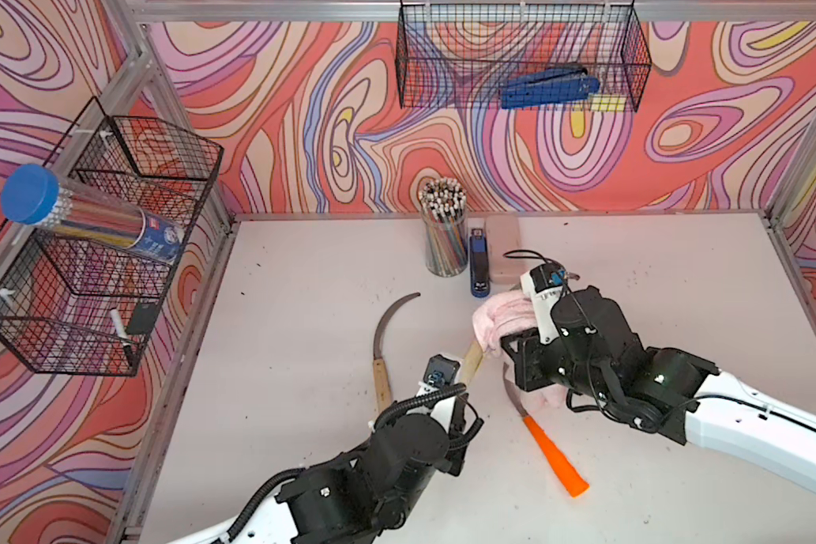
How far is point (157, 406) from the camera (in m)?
1.010
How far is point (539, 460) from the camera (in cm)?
89.5
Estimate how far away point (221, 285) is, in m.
1.120
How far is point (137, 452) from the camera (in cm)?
95.6
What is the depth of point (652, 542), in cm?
82.9
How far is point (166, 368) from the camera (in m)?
1.045
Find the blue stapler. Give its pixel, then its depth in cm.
(479, 244), 114.0 cm
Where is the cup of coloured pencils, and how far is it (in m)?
(445, 240), 1.051 m
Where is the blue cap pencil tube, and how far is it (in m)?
(162, 238), 0.775 m
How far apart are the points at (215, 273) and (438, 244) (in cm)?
47.9
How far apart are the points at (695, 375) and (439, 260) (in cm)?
61.2
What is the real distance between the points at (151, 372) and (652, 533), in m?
0.857
